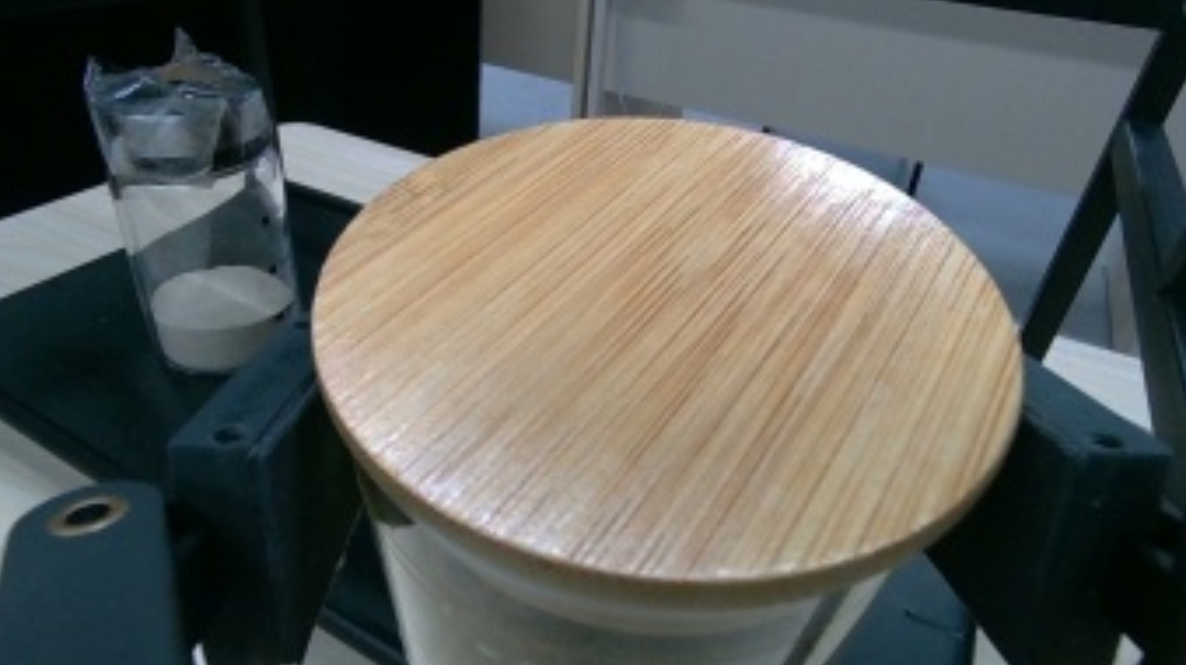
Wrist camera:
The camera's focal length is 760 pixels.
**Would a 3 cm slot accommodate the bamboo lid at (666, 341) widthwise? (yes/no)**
no

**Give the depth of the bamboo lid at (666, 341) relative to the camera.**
6.0 cm

